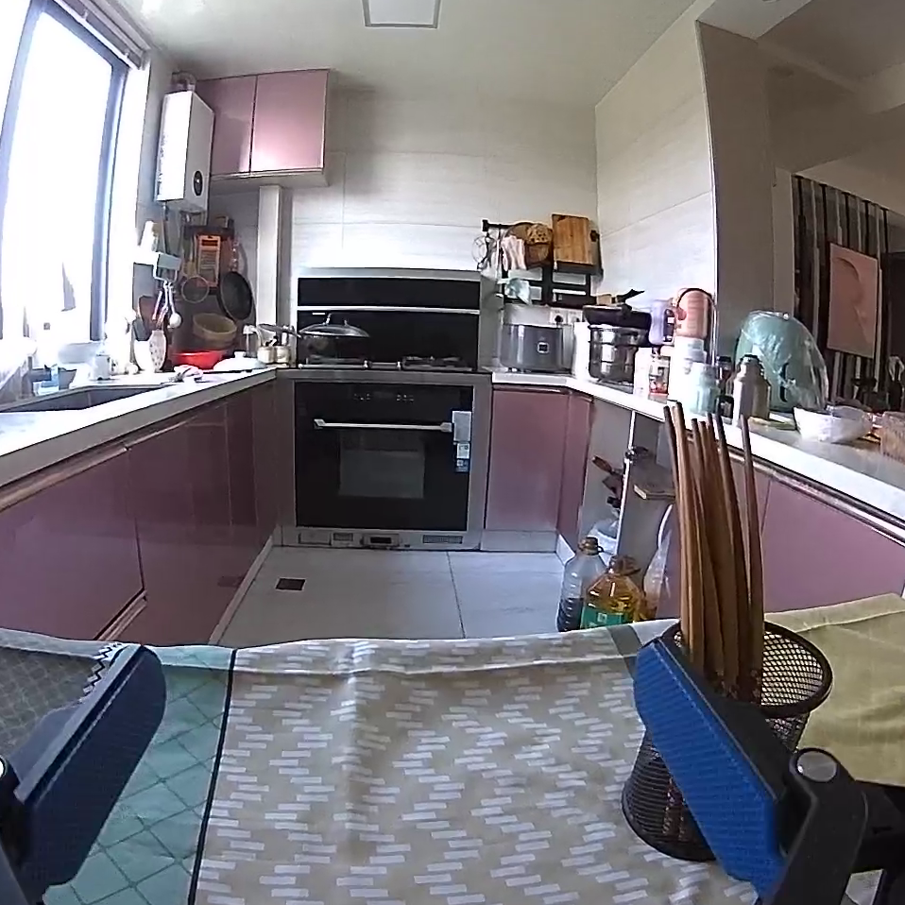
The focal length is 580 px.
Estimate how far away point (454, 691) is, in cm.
36.0
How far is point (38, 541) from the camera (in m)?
0.731
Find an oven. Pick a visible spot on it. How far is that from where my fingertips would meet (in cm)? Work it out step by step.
Where the fingertips would meet: at (397, 632), depth: about 13.1 cm
Oven: at (392, 451), depth: about 247.9 cm
Forward = object depth - fingertip depth = 247.9 - 13.1 = 234.8 cm
Right of the fingertips: about -2.5 cm
Down from the fingertips: about -16.0 cm
Straight-line distance = sqrt(forward^2 + right^2 + down^2) = sqrt(234.8^2 + (-2.5)^2 + (-16.0)^2) = 235.4 cm
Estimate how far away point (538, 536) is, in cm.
258.0
